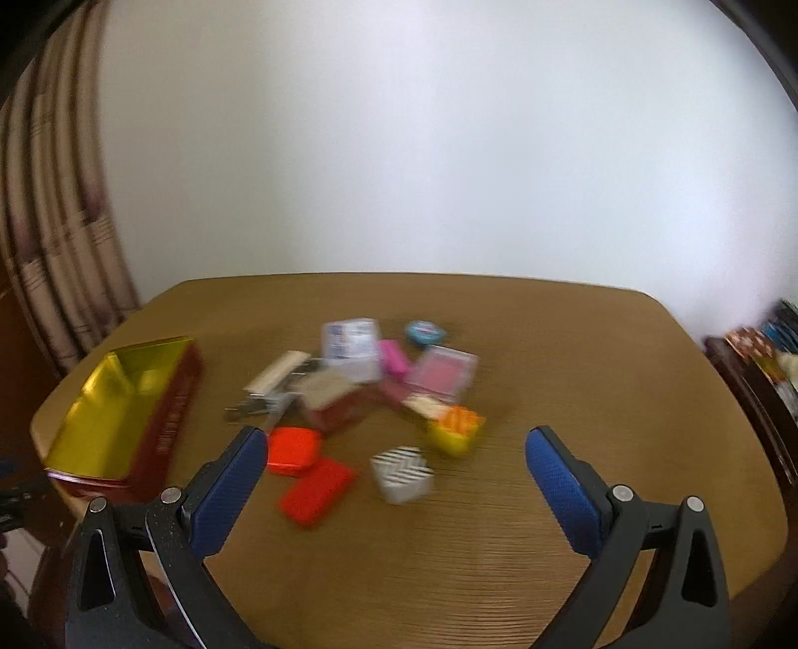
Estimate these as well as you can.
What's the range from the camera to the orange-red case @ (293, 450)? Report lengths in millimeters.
Roughly 245 mm
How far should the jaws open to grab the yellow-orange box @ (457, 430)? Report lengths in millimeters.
Roughly 37 mm
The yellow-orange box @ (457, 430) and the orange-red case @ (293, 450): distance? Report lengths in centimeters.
Roughly 14.0 cm
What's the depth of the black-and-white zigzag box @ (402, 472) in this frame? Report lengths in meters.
Roughly 0.221 m
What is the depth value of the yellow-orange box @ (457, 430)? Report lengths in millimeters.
Roughly 241 mm
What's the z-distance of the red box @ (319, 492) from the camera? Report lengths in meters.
Roughly 0.218 m
